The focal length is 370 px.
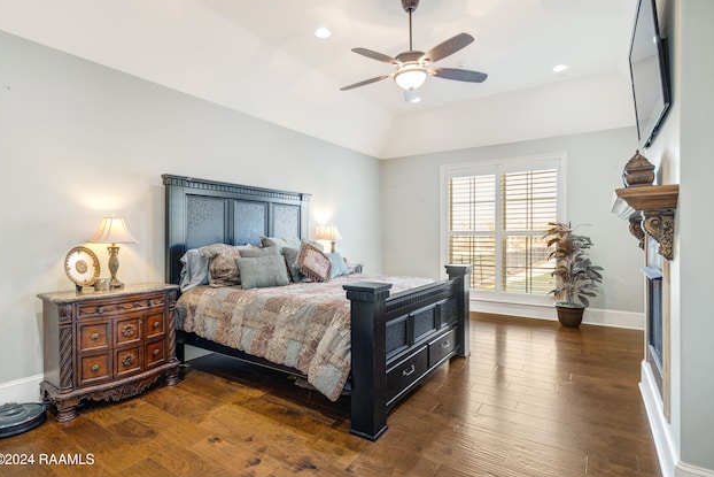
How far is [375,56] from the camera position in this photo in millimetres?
2942

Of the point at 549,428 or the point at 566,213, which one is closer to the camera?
the point at 549,428

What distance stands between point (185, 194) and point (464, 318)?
3.11m

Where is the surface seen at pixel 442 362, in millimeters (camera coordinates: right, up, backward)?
(777, -1124, -3338)

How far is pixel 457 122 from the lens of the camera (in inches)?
234

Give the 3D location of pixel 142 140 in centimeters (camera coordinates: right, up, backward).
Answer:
(-204, 93, -352)

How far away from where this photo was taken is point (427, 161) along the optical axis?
663 cm

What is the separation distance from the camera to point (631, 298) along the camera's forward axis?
499cm

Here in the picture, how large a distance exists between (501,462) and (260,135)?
4.19 meters

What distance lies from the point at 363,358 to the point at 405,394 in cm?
72

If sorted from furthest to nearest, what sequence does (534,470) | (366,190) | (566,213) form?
(366,190), (566,213), (534,470)

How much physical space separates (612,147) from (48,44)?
638cm

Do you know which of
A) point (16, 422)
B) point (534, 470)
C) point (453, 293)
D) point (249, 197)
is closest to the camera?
point (534, 470)

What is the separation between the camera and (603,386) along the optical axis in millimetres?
3069

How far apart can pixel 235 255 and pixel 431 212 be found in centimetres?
395

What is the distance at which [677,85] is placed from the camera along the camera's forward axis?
172 cm

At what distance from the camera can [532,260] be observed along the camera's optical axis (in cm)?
566

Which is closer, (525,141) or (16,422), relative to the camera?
(16,422)

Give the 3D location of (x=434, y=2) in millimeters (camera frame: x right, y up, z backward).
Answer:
(677, 2055, -3191)

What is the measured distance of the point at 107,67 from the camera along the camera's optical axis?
3253mm

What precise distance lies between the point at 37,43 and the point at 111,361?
2.51m

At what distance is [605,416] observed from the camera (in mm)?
2560

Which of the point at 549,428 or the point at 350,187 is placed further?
the point at 350,187
